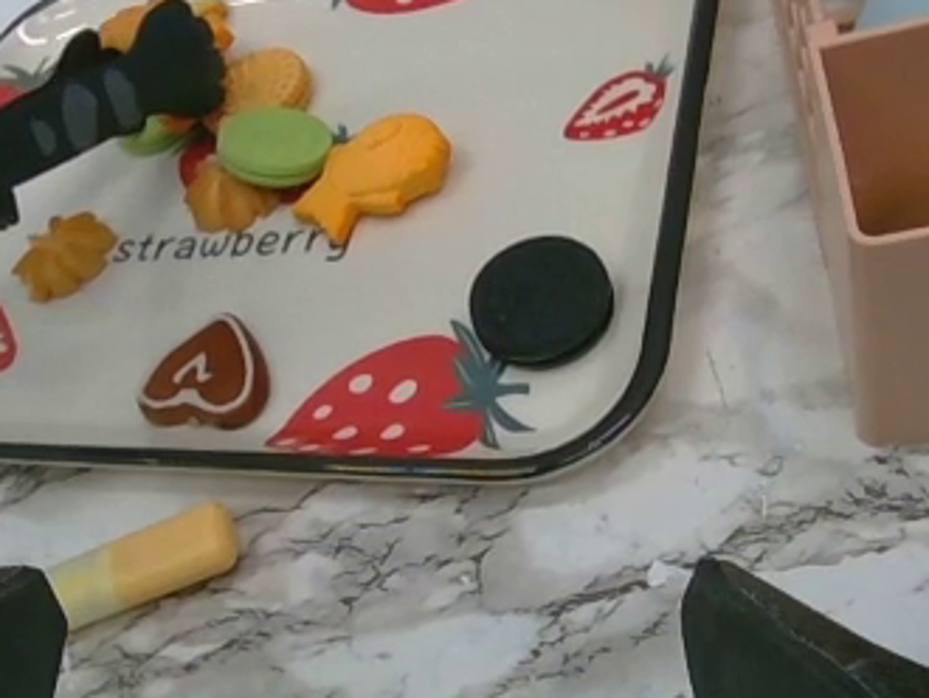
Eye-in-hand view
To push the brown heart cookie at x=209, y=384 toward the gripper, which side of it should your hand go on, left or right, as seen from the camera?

Left

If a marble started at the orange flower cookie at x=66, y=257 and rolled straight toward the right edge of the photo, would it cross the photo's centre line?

Yes

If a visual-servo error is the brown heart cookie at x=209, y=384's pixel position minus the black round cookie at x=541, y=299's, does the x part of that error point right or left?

Left

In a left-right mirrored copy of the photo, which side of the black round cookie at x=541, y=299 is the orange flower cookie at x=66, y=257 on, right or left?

Right

